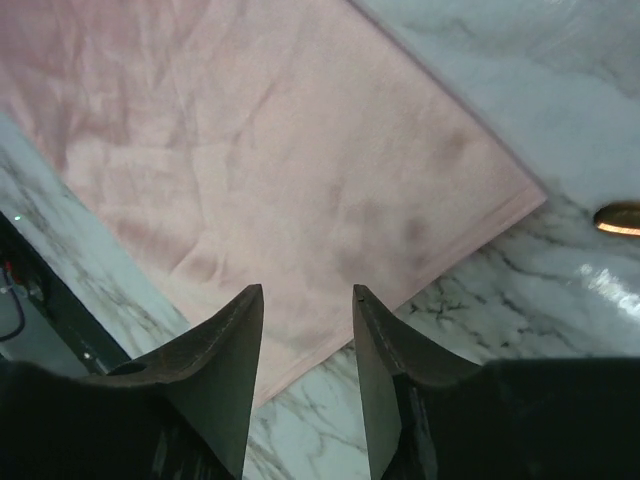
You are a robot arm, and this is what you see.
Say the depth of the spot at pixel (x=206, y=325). Roughly 10.3 centimetres from the viewpoint.
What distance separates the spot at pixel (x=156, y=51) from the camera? Depth: 19.7 centimetres.
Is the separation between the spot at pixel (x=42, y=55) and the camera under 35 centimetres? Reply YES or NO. YES.
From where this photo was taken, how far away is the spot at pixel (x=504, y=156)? Roughly 12.8 centimetres.
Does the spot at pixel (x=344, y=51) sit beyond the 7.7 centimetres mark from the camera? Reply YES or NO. YES.
